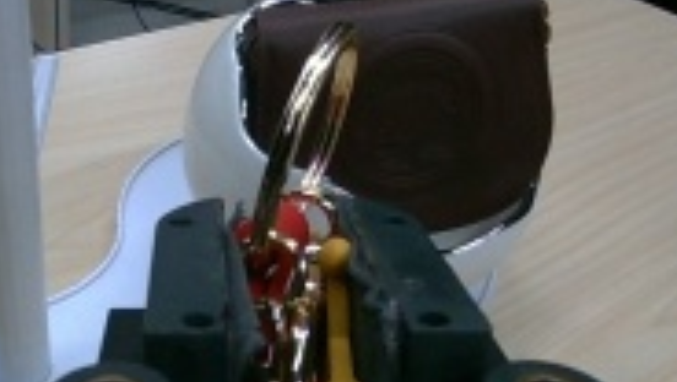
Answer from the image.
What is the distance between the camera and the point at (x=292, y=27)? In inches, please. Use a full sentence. From the look of it, the point at (x=292, y=27) is 10.6 inches from the camera.
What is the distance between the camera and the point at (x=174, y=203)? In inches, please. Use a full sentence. From the look of it, the point at (x=174, y=203) is 14.0 inches from the camera.
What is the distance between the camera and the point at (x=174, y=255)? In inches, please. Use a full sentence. From the look of it, the point at (x=174, y=255) is 3.6 inches from the camera.
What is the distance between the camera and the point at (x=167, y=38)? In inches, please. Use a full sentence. From the look of it, the point at (x=167, y=38) is 20.5 inches from the camera.
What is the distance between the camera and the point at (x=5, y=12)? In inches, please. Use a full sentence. From the look of it, the point at (x=5, y=12) is 7.1 inches from the camera.
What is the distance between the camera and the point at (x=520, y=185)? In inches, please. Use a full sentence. From the look of it, the point at (x=520, y=185) is 11.9 inches from the camera.
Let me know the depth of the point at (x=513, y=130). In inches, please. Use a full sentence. From the look of it, the point at (x=513, y=130) is 11.6 inches from the camera.
